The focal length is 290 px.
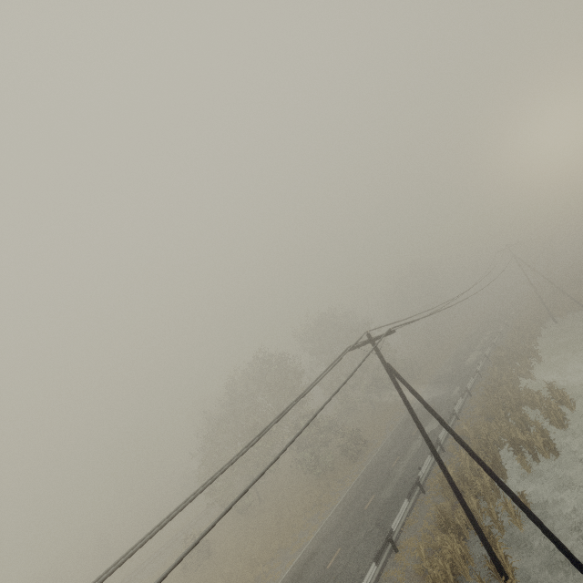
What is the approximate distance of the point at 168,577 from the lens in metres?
28.0

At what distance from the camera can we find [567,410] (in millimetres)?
22406

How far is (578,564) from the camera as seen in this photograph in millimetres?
10203

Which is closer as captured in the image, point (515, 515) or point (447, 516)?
point (515, 515)

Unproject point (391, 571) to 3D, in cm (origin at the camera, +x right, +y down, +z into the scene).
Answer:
(559, 1569, 1633)

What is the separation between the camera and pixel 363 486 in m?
25.4

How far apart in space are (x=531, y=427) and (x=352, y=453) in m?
16.2

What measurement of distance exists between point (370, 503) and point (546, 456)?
12.4 meters

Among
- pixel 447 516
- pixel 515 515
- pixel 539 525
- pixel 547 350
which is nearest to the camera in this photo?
pixel 539 525

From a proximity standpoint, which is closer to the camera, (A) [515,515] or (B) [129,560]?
(A) [515,515]

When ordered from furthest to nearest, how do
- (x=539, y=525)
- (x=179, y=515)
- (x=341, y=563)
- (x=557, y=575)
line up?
(x=179, y=515) > (x=341, y=563) > (x=557, y=575) > (x=539, y=525)

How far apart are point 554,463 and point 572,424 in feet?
14.6

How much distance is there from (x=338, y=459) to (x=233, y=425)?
42.2 feet

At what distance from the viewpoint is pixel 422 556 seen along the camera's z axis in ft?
49.9

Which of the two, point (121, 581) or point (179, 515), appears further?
point (179, 515)

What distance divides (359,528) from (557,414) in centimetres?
1608

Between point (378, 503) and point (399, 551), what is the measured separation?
4.89 metres
